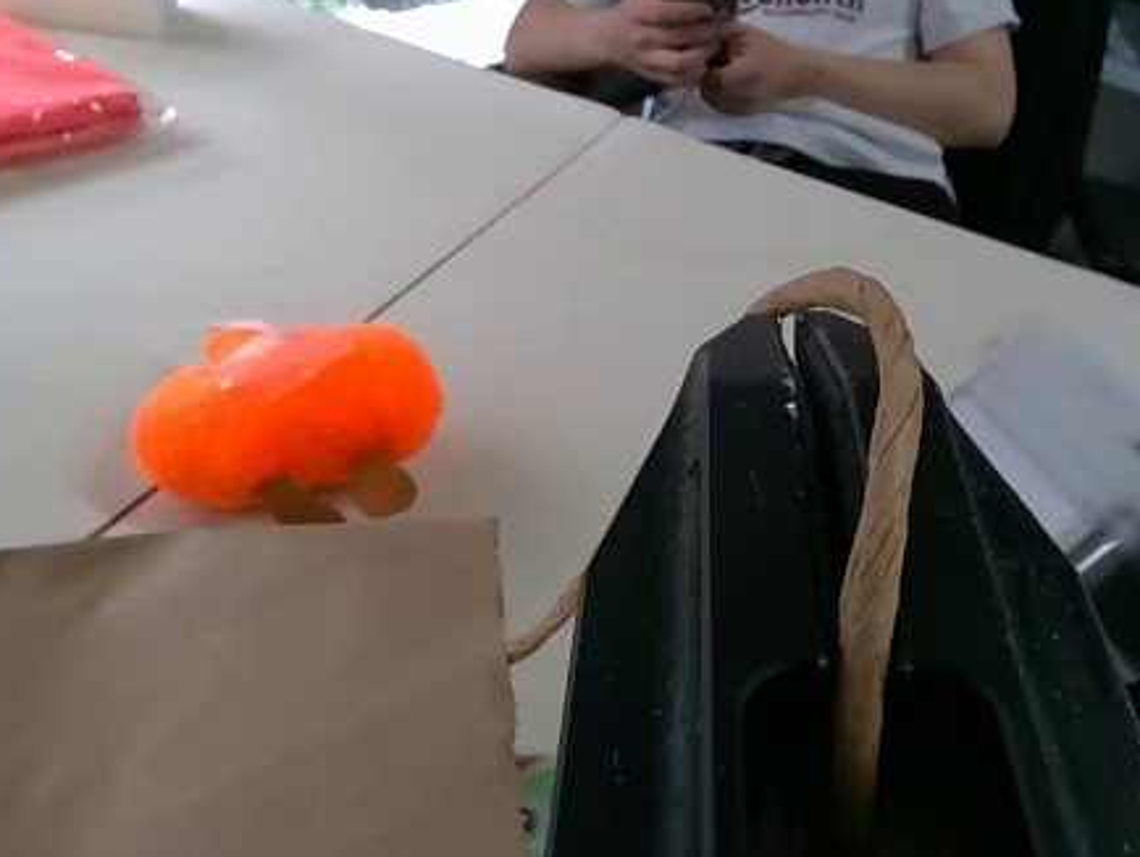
- the orange plush toy real-world length: 9.0 cm
- the orange plush toy depth: 31.7 cm
